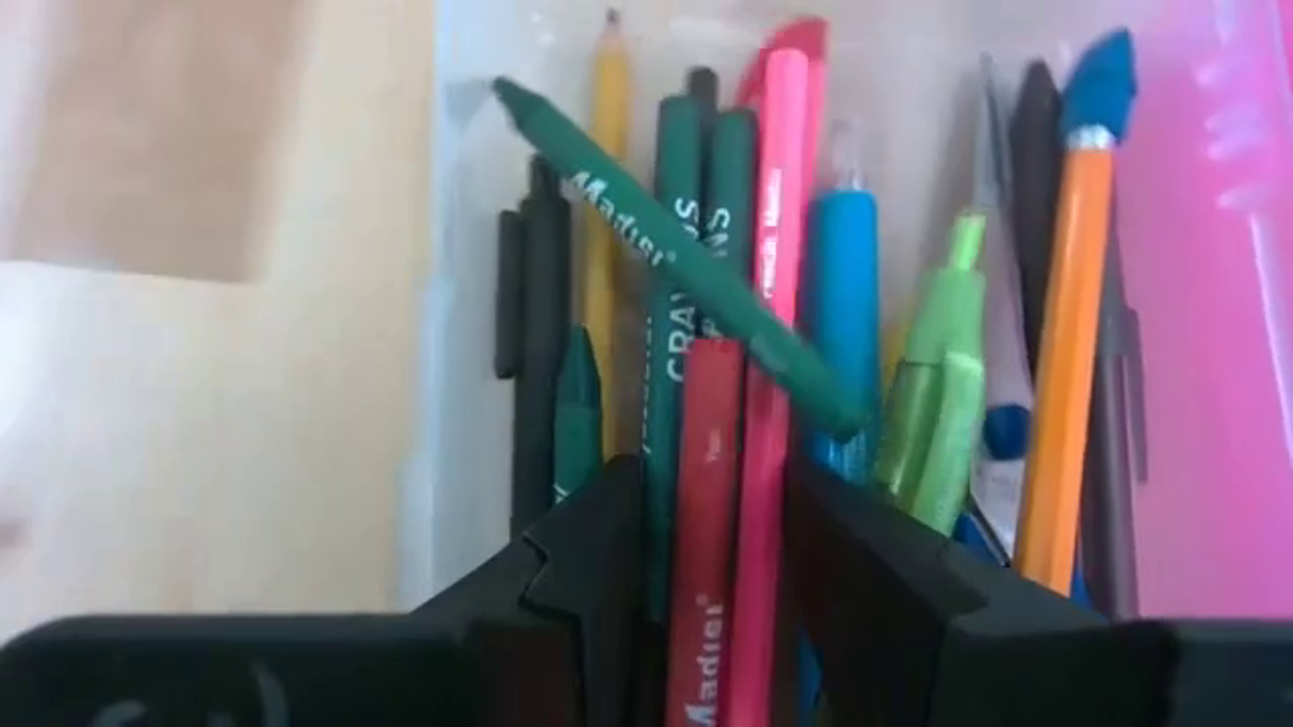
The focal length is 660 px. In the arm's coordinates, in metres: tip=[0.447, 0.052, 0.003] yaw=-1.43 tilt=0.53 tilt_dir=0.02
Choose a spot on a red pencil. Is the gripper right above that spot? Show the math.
Red pencil: pixel (704, 546)
Where the gripper would land: (712, 480)
Offset right in the image ≈ -0.003 m
Offset up in the image ≈ -0.010 m
Image right, in the arm's axes = (cos(yaw), sin(yaw)) = (cos(-1.43), sin(-1.43)) = (0.140, -0.990)
Image up, in the arm's axes = (-sin(yaw), cos(yaw)) = (0.990, 0.140)
Move = offset right × image right + offset up × image up = -0.003 × (0.140, -0.990) + (-0.010) × (0.990, 0.140) = (-0.010, 0.002) m
Target = tip + move = (0.447, 0.052) + (-0.010, 0.002) = (0.437, 0.054) m
Length of the move = √((-0.010)² + 0.002²) = 0.010 m
Lined up (within 0.02 m)? 0.010 < 0.02, so yes
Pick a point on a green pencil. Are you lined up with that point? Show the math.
Green pencil: pixel (677, 253)
Where the gripper would land: (712, 480)
Offset right in the image ≈ -0.008 m
Offset up in the image ≈ 0.034 m
Image right, in the arm's axes = (cos(yaw), sin(yaw)) = (cos(-1.43), sin(-1.43)) = (0.140, -0.990)
Image up, in the arm's axes = (-sin(yaw), cos(yaw)) = (0.990, 0.140)
Move = offset right × image right + offset up × image up = -0.008 × (0.140, -0.990) + 0.034 × (0.990, 0.140) = (0.033, 0.013) m
Target = tip + move = (0.447, 0.052) + (0.033, 0.013) = (0.480, 0.065) m
Length of the move = √(0.033² + 0.013²) = 0.035 m
Lined up (within 0.02 m)? 0.035 ≥ 0.02, so no
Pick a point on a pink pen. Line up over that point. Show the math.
Pink pen: pixel (764, 406)
Where the gripper would land: (712, 480)
Offset right in the image ≈ 0.007 m
Offset up in the image ≈ 0.011 m
Image right, in the arm's axes = (cos(yaw), sin(yaw)) = (cos(-1.43), sin(-1.43)) = (0.140, -0.990)
Image up, in the arm's axes = (-sin(yaw), cos(yaw)) = (0.990, 0.140)
Move = offset right × image right + offset up × image up = 0.007 × (0.140, -0.990) + 0.011 × (0.990, 0.140) = (0.012, -0.005) m
Target = tip + move = (0.447, 0.052) + (0.012, -0.005) = (0.459, 0.047) m
Length of the move = √(0.012² + (-0.005)²) = 0.013 m
Lined up to begin with (within 0.02 m)? 0.013 < 0.02, so yes
